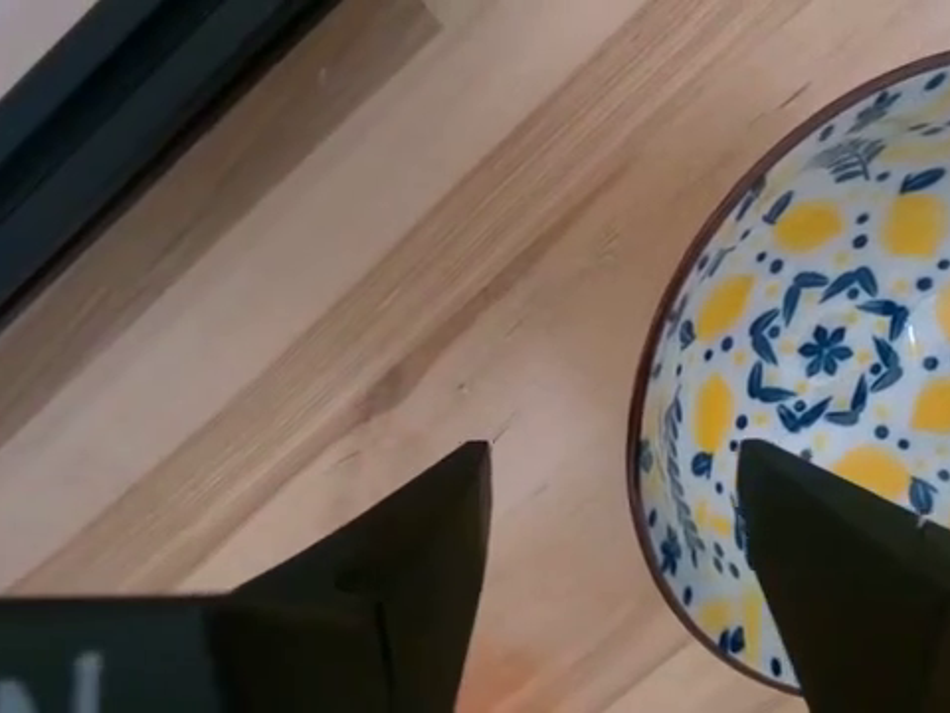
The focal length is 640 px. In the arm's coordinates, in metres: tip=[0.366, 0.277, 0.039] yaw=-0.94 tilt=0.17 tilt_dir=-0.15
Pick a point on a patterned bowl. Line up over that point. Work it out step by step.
Patterned bowl: at (923, 319)
Spot straight below the gripper: (620, 474)
Error right in the picture ≈ 0.082 m
Error up in the picture ≈ 0.018 m
Picture right, in the arm's axes = (cos(yaw), sin(yaw)) = (cos(-0.94), sin(-0.94)) = (0.590, -0.808)
Picture up, in the arm's axes = (-sin(yaw), cos(yaw)) = (0.808, 0.590)
Move = error right × picture right + error up × picture up = 0.082 × (0.590, -0.808) + 0.018 × (0.808, 0.590) = (0.063, -0.056) m
Goal = tip + move = (0.366, 0.277) + (0.063, -0.056) = (0.429, 0.221) m
Distance to move = √(0.063² + (-0.056)²) = 0.084 m
Lined up before moving (within 0.02 m)? 0.084 ≥ 0.02, so no
